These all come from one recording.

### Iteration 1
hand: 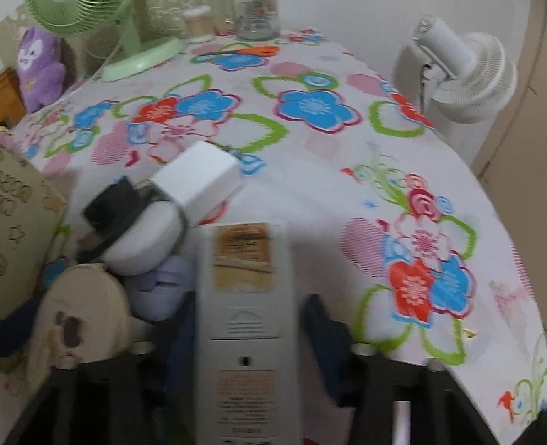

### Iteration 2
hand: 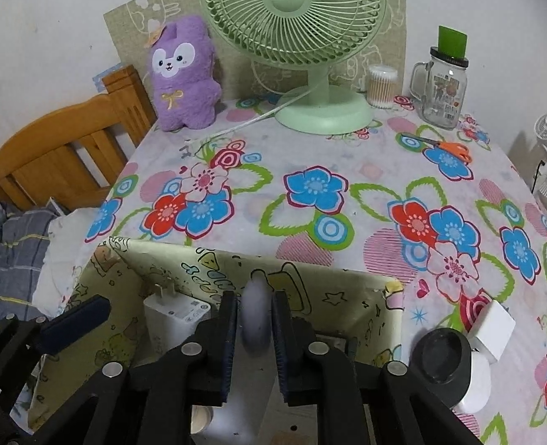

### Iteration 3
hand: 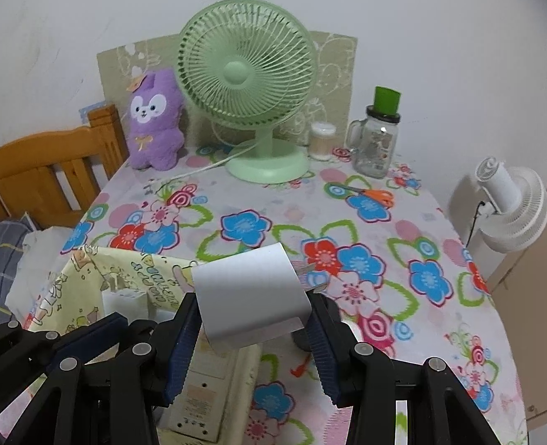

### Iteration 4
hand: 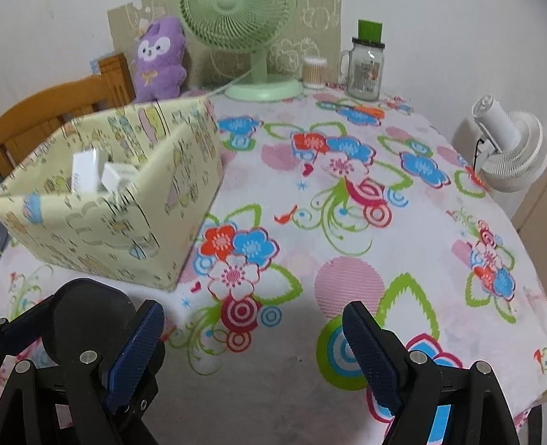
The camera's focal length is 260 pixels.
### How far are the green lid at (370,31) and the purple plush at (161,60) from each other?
approx 45.4 cm

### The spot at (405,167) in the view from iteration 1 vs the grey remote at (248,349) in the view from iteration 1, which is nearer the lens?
The grey remote at (248,349) in the view from iteration 1, I think.

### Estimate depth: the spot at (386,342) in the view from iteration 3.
I'd say 24.8 cm.

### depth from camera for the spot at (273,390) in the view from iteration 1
It's 8.6 cm away.

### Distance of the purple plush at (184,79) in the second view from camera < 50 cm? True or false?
true

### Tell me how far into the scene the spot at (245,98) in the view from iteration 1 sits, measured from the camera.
I'd estimate 23.9 cm.

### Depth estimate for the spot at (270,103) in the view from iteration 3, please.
Around 34.5 cm.

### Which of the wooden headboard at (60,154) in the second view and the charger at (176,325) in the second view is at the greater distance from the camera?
It's the wooden headboard.

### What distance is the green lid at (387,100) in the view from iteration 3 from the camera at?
It's 40.9 cm away.

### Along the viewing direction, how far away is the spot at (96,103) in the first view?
The depth is 28.1 cm.

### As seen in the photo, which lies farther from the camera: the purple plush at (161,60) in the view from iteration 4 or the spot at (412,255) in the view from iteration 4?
That's the purple plush at (161,60) in the view from iteration 4.

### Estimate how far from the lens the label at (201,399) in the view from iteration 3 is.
That's 17.5 cm.

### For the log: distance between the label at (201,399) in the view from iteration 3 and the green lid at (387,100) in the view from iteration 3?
Best guess: 52.5 cm.

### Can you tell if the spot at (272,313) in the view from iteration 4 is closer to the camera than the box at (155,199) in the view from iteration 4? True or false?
false

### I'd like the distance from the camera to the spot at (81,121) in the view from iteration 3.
The spot at (81,121) in the view from iteration 3 sits about 50.3 cm away.

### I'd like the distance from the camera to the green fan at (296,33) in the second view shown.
About 23.2 cm.

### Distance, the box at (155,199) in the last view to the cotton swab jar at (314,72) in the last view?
About 52.4 cm.

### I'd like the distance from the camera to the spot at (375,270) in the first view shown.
That's 13.4 cm.

